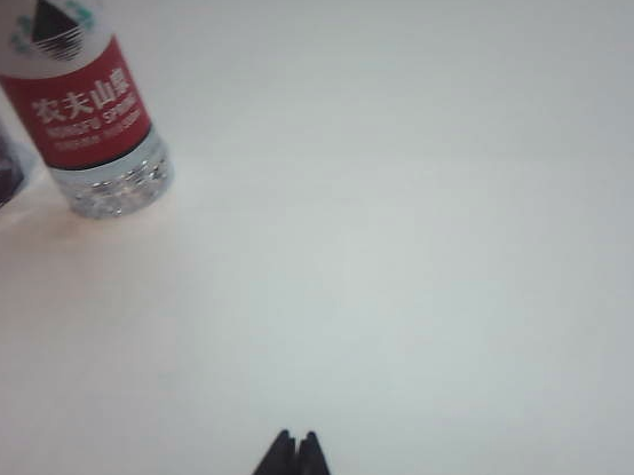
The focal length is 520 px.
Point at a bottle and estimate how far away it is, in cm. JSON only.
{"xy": [47, 41], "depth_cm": 23.2}
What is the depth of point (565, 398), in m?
0.193
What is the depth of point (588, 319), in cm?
21.6
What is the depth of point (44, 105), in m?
0.249
